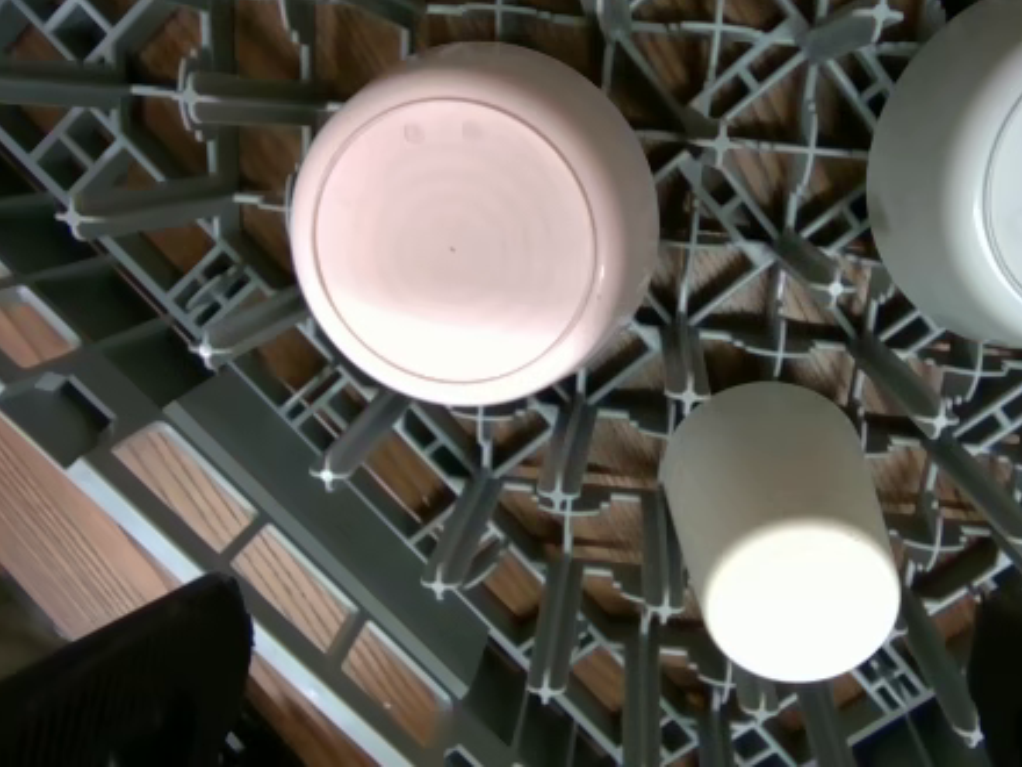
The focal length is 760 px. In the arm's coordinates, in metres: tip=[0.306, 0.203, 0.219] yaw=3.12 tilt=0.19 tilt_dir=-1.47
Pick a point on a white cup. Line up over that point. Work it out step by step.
White cup: at (767, 486)
Spot straight below the gripper: (621, 337)
Offset right in the image ≈ 0.044 m
Offset up in the image ≈ -0.039 m
Image right, in the arm's axes = (cos(yaw), sin(yaw)) = (cos(3.12), sin(3.12)) = (-1.000, 0.022)
Image up, in the arm's axes = (-sin(yaw), cos(yaw)) = (-0.022, -1.000)
Move = offset right * image right + offset up * image up = 0.044 * (-1.000, 0.022) + (-0.039) * (-0.022, -1.000) = (-0.043, 0.040) m
Target = tip + move = (0.306, 0.203) + (-0.043, 0.040) = (0.263, 0.243) m
Length of the move = sqrt((-0.043)^2 + 0.040^2) = 0.059 m
Lined up already (within 0.02 m)? 0.059 >= 0.02, so no
